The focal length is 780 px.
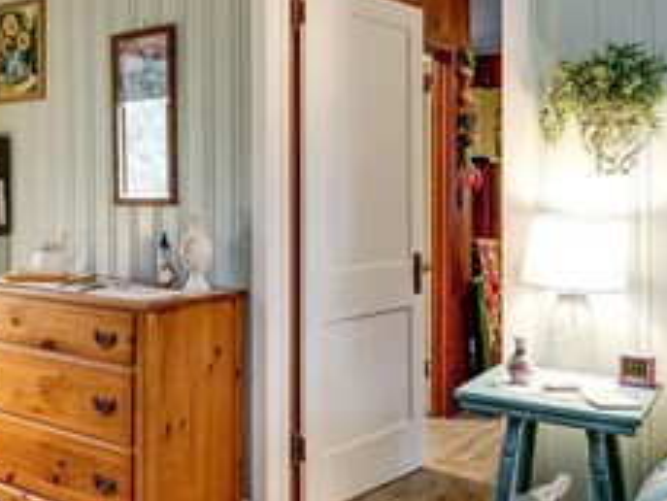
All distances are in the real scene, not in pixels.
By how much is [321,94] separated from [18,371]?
5.25ft

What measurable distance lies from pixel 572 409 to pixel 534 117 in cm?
89

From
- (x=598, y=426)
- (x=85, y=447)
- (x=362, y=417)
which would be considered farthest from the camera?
(x=362, y=417)

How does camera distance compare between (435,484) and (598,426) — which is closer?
(598,426)

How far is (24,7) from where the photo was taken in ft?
11.9

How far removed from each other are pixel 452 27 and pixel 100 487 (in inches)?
126

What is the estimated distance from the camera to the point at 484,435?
14.5 feet

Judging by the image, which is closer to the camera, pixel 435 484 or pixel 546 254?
pixel 546 254

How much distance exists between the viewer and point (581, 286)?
7.17 feet

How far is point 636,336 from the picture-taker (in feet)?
7.87

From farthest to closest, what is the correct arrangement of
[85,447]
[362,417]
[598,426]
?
[362,417], [85,447], [598,426]

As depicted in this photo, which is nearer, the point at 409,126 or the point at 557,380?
the point at 557,380

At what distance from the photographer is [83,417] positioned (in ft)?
8.84

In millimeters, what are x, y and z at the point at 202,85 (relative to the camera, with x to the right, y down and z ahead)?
(-549, -677, 3132)

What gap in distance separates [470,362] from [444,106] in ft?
5.48

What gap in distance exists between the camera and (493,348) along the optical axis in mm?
5159

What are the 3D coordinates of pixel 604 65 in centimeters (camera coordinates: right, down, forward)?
(75, -53, 232)

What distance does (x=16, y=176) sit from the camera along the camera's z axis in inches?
147

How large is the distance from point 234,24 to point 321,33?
35 cm

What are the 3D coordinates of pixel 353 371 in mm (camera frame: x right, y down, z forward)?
(65, 506, 3377)

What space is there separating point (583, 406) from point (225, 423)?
4.51 ft

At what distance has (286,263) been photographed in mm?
3060

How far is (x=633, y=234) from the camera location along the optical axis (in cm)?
238
